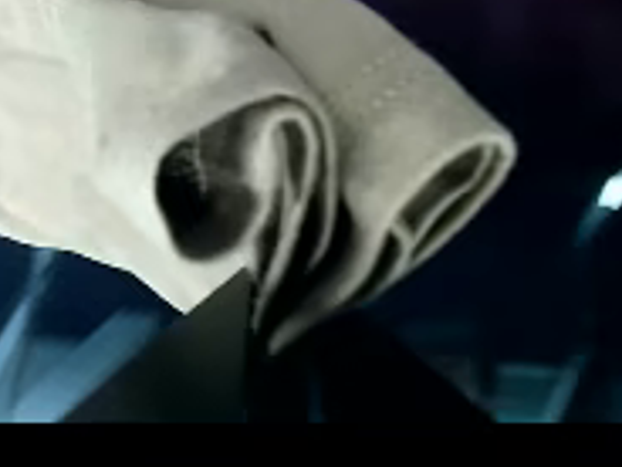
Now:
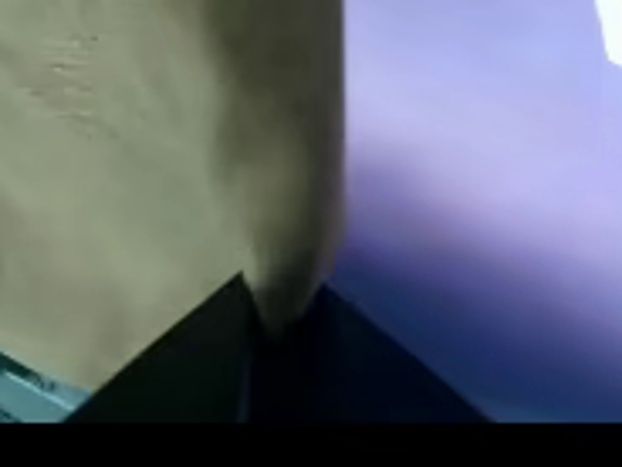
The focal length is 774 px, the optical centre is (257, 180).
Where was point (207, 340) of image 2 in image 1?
on the gripper
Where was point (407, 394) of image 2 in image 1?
on the gripper
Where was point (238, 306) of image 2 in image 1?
on the gripper
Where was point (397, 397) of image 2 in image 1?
on the gripper
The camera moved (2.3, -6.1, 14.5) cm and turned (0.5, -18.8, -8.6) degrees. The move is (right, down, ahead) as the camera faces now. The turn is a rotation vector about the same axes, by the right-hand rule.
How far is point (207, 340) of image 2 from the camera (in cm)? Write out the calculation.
In image 1: it moves with the camera, so can't triangulate
Depth by eye ≈ 12.3 cm
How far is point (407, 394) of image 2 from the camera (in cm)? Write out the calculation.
In image 1: it moves with the camera, so can't triangulate
Depth by eye ≈ 10.6 cm
